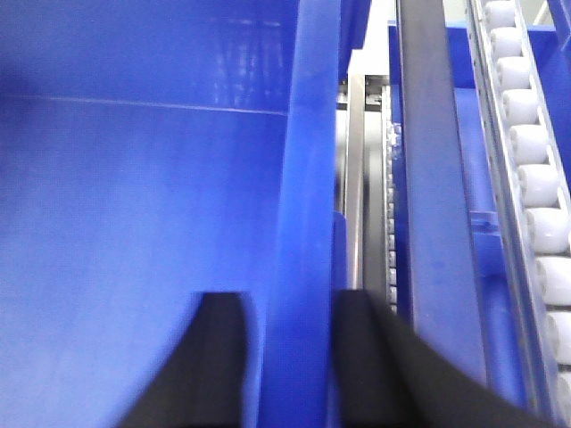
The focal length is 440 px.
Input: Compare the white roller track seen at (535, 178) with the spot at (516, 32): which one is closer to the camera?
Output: the white roller track seen at (535, 178)
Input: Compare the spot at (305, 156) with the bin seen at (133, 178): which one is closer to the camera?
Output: the spot at (305, 156)
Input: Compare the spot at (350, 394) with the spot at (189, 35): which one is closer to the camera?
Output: the spot at (350, 394)
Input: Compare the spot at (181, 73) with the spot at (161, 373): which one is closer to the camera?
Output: the spot at (161, 373)
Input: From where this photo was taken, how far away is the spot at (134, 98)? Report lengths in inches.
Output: 13.4 inches
